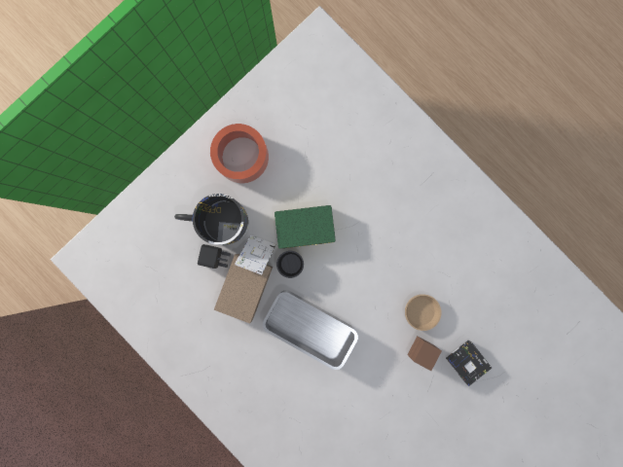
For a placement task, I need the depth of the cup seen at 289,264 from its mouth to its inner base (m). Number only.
0.04
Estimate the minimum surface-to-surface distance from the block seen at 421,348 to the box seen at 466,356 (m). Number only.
0.03
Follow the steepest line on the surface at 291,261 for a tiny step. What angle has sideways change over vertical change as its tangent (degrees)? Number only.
89
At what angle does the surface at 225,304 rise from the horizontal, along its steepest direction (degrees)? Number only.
0
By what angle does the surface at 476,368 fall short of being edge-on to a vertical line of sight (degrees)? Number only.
90
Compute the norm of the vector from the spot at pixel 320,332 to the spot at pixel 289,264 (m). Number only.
0.14
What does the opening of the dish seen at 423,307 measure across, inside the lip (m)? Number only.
0.06
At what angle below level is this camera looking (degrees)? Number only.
88
